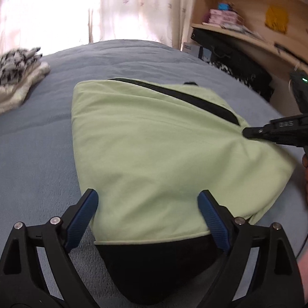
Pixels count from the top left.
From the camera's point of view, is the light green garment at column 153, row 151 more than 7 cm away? Yes.
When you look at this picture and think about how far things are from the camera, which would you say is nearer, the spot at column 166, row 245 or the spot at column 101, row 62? The spot at column 166, row 245.
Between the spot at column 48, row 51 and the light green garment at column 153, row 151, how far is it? 163.2 cm.
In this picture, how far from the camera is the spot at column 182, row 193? 11.8 cm.
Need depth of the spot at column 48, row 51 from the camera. 88.5 cm.
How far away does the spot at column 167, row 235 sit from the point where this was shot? 9.2 cm.
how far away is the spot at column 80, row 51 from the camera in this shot 63.4 cm.
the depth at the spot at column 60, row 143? 20.0 cm.
